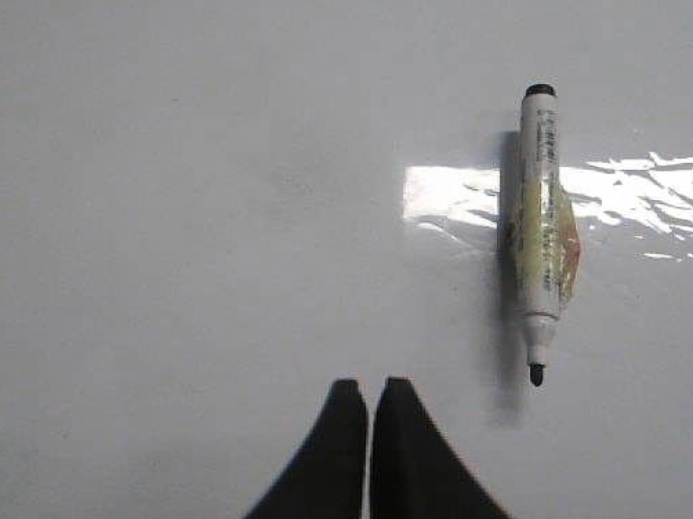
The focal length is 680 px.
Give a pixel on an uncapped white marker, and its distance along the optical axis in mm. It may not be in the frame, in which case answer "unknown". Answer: (539, 227), 258 mm
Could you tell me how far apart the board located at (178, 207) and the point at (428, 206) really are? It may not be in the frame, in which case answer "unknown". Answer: ~107 mm
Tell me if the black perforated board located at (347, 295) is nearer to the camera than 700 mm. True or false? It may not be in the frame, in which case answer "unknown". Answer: unknown
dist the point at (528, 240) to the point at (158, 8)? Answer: ~206 mm
